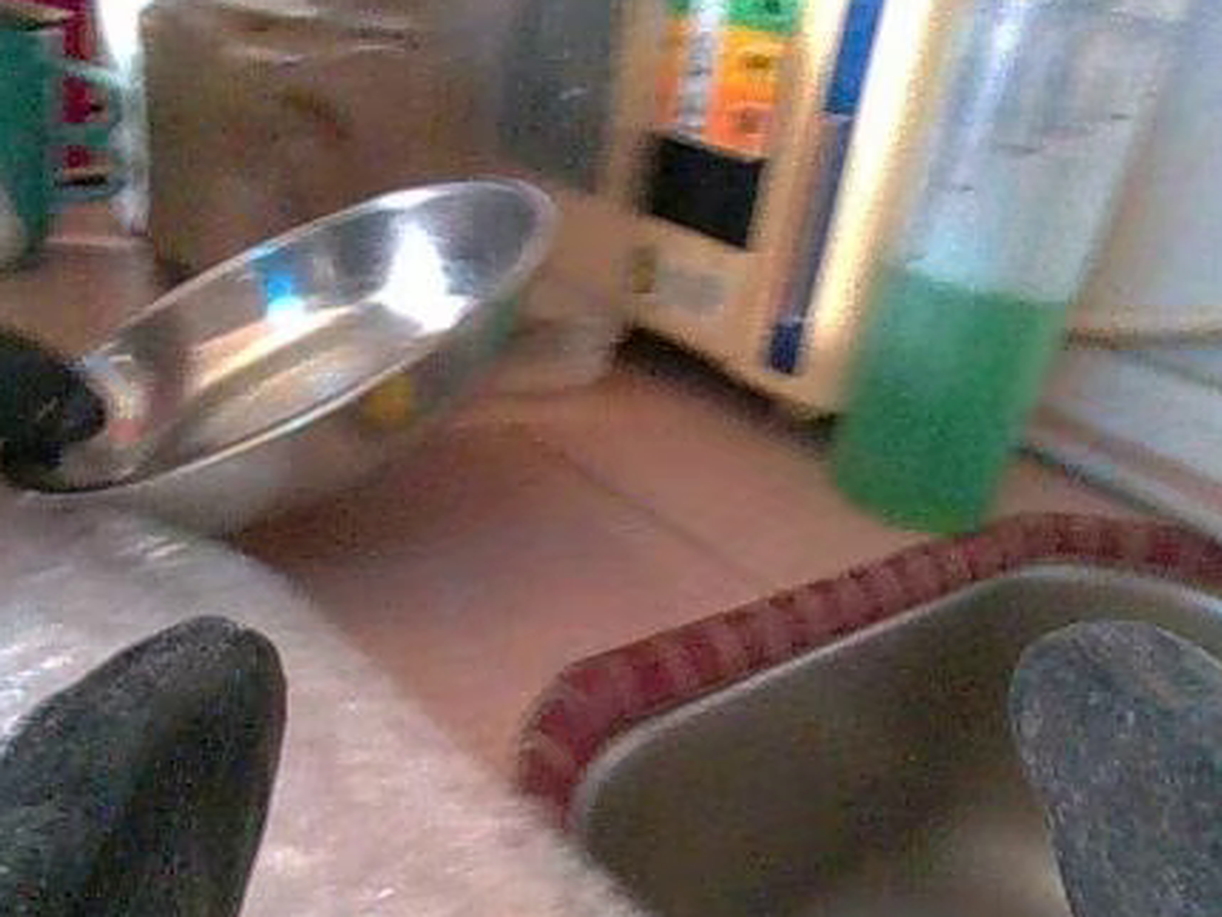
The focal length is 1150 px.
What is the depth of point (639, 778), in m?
0.289
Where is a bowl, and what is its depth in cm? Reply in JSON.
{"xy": [294, 340], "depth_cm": 35.7}
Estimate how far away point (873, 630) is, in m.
0.348
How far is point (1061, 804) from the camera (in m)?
0.091
